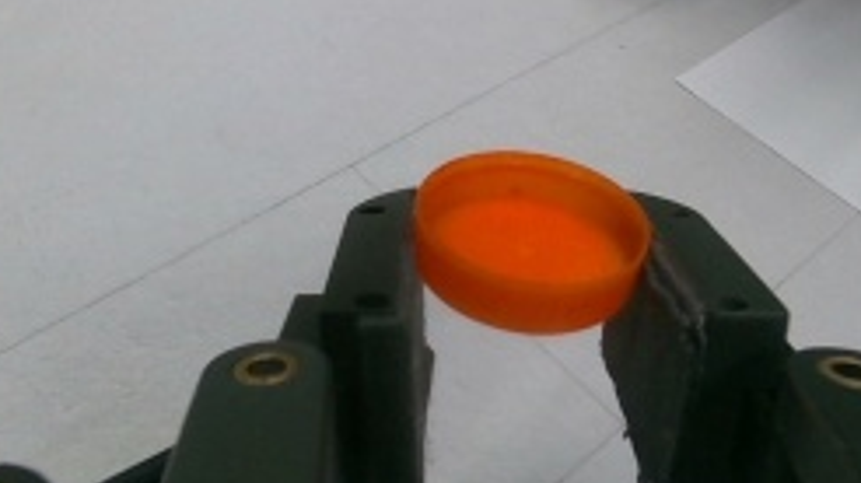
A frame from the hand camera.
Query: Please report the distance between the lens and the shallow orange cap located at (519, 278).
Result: ~9.3 cm
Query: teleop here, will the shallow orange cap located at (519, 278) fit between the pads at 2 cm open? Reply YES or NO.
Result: NO
